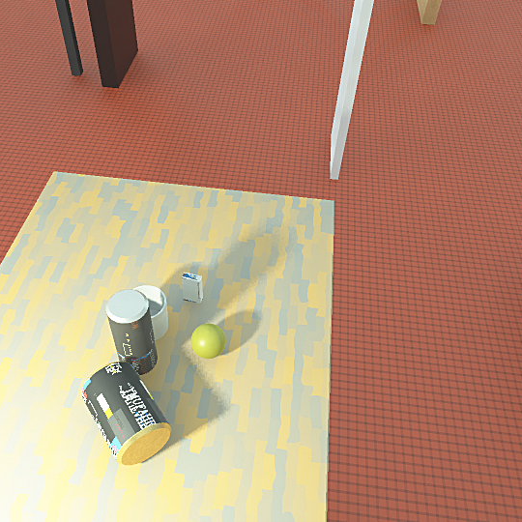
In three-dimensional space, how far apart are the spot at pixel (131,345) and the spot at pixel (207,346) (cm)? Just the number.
10.6
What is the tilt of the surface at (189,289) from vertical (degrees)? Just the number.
0
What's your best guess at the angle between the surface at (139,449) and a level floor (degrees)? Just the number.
90
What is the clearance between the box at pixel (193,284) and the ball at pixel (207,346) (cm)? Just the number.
6.1
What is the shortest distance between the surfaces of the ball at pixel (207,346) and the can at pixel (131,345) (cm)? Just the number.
4.9
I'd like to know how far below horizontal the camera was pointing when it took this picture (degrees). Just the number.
48
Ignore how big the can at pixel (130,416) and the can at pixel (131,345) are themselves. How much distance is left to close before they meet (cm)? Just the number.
0.7
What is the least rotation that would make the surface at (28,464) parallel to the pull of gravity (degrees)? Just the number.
90
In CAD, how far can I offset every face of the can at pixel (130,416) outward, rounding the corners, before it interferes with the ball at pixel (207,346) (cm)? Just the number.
8.6
